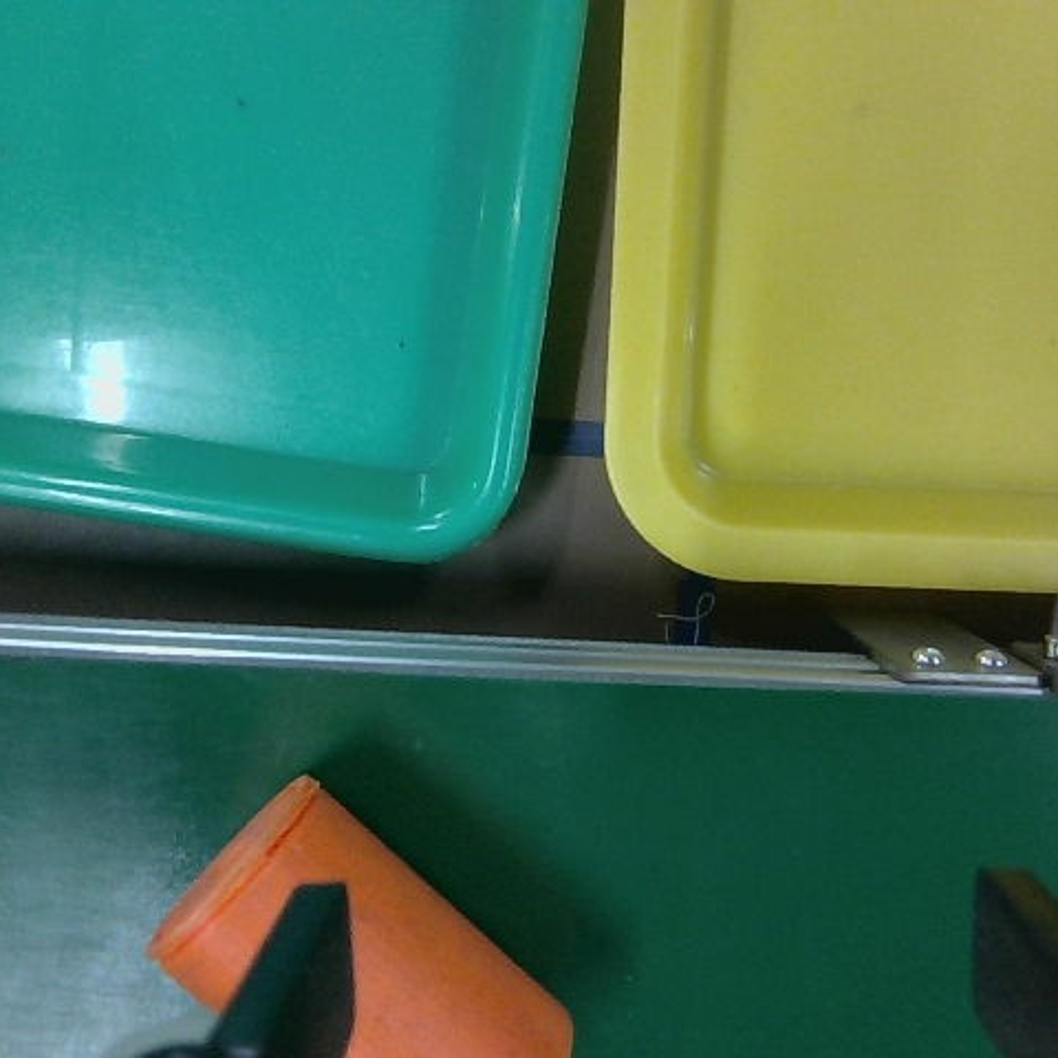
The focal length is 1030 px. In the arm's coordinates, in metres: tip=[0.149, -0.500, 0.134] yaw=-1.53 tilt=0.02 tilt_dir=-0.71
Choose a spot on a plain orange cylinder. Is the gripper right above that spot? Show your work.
Plain orange cylinder: pixel (439, 992)
Spot straight below the gripper: (628, 760)
Offset right in the image ≈ -0.041 m
Offset up in the image ≈ -0.039 m
Image right, in the arm's axes = (cos(yaw), sin(yaw)) = (cos(-1.53), sin(-1.53)) = (0.041, -0.999)
Image up, in the arm's axes = (-sin(yaw), cos(yaw)) = (0.999, 0.041)
Move = offset right * image right + offset up * image up = -0.041 * (0.041, -0.999) + (-0.039) * (0.999, 0.041) = (-0.041, 0.039) m
Target = tip + move = (0.149, -0.500) + (-0.041, 0.039) = (0.108, -0.461) m
Length of the move = sqrt((-0.041)^2 + 0.039^2) = 0.057 m
Lined up (within 0.02 m)? 0.057 >= 0.02, so no
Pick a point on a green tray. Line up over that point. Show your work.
Green tray: pixel (210, 258)
Spot straight below the gripper: (628, 760)
Offset right in the image ≈ -0.106 m
Offset up in the image ≈ 0.121 m
Image right, in the arm's axes = (cos(yaw), sin(yaw)) = (cos(-1.53), sin(-1.53)) = (0.041, -0.999)
Image up, in the arm's axes = (-sin(yaw), cos(yaw)) = (0.999, 0.041)
Move = offset right * image right + offset up * image up = -0.106 * (0.041, -0.999) + 0.121 * (0.999, 0.041) = (0.117, 0.111) m
Target = tip + move = (0.149, -0.500) + (0.117, 0.111) = (0.266, -0.389) m
Length of the move = sqrt(0.117^2 + 0.111^2) = 0.161 m
Lined up before the move (within 0.02 m)? 0.161 >= 0.02, so no
